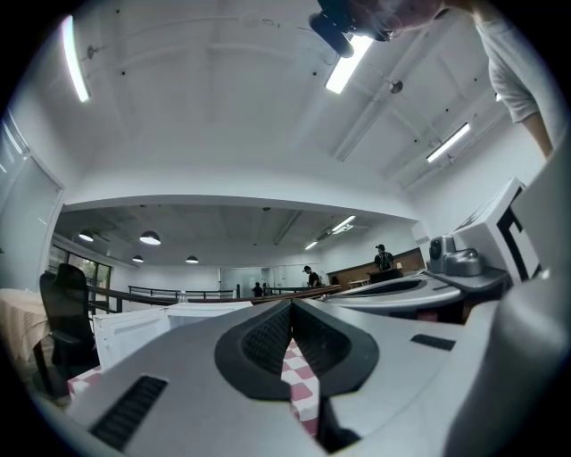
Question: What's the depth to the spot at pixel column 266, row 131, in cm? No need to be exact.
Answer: 214 cm.

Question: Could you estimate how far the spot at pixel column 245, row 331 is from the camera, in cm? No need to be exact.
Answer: 6 cm.

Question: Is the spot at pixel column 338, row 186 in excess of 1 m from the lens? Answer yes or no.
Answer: Yes.

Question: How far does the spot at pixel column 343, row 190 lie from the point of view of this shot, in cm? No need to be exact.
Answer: 228 cm.

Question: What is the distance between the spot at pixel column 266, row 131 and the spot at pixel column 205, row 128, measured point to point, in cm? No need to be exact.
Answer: 112 cm.

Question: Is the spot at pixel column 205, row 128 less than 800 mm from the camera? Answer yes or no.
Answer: No.

